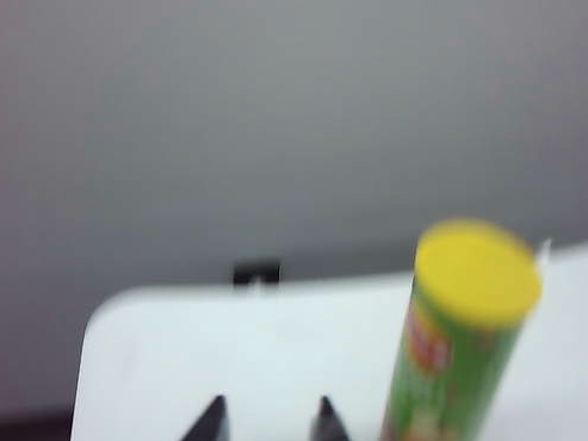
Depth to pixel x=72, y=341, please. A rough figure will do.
106 cm.
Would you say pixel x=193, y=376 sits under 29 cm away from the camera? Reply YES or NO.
NO.
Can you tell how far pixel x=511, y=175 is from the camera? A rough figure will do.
98 cm.
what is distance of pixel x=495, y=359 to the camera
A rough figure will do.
30 cm.
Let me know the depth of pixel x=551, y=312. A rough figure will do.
56 cm.
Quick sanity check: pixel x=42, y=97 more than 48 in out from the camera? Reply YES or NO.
NO.
